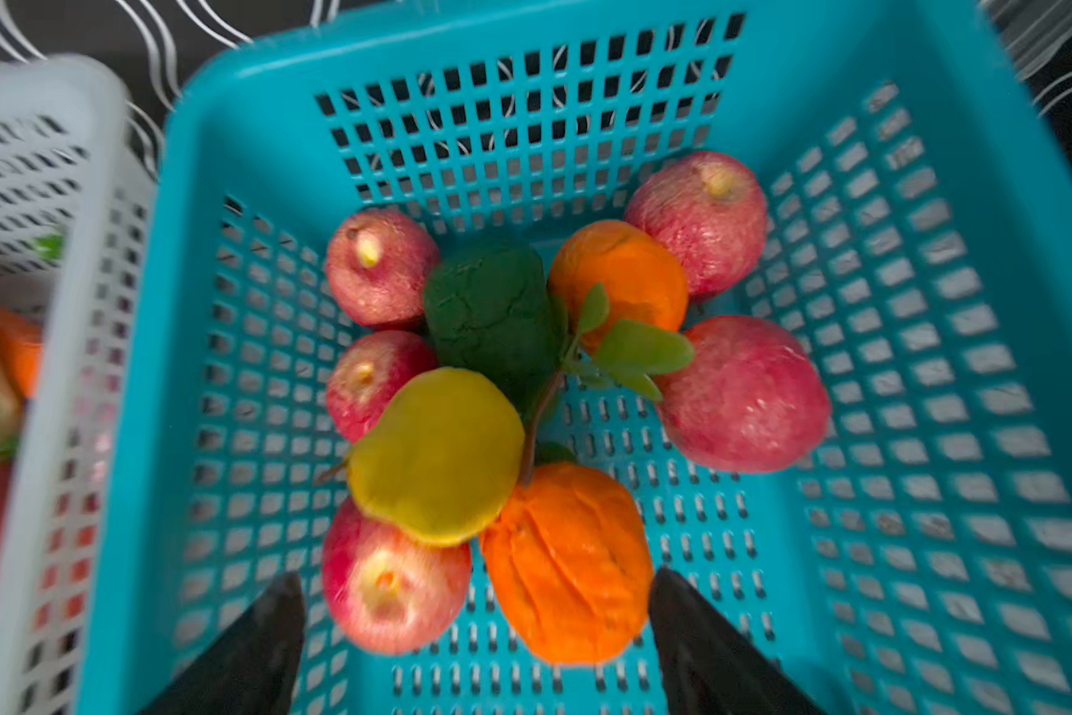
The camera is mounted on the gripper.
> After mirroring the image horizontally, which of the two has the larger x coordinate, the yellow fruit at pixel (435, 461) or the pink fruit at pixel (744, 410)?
the yellow fruit
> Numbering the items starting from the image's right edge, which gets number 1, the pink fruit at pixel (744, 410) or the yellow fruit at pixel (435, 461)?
the pink fruit
